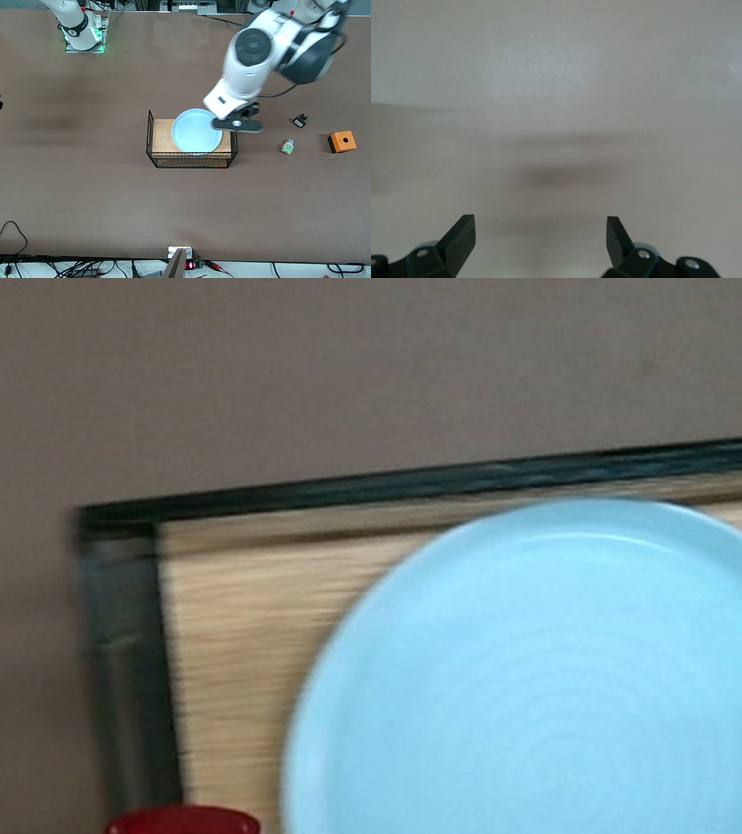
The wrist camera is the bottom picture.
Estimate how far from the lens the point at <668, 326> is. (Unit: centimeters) roughly 48.0 centimeters
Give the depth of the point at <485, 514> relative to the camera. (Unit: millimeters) roughly 296 millimeters
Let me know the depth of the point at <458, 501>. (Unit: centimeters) roughly 31.3 centimeters
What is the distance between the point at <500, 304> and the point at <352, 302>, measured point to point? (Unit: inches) roughly 2.7 inches
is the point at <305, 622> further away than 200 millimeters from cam yep
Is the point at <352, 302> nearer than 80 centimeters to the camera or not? yep
